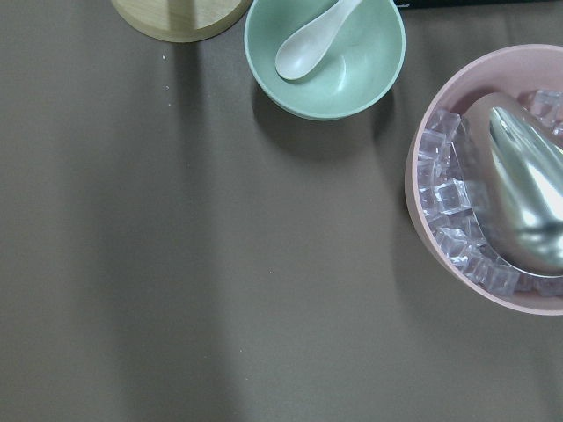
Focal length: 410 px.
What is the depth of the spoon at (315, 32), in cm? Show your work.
Physical size ≈ 2.9 cm
Edges: (307, 24), (329, 46)
Size in the image = √((329 - 307)² + (46 - 24)²) = 31 px
Depth = focal length · physical size / size in the image = 410 · 2.9 / 31 = 38.4 cm
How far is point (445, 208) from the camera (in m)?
0.329
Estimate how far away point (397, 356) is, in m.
0.368
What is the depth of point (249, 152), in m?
0.382
